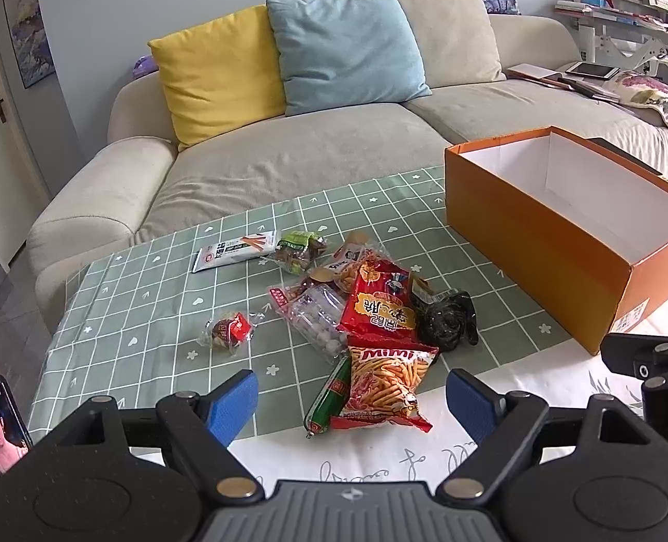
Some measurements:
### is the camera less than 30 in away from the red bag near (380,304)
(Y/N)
Y

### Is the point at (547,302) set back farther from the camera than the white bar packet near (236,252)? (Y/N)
N

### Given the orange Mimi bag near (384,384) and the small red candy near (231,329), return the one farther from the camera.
small red candy

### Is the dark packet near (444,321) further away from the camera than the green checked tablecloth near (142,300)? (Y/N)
N

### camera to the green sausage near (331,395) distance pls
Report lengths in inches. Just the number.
12.5

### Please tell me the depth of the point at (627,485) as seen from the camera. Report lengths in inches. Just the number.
1.8

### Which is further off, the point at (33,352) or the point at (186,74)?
point at (33,352)

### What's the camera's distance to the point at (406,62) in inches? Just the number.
40.8

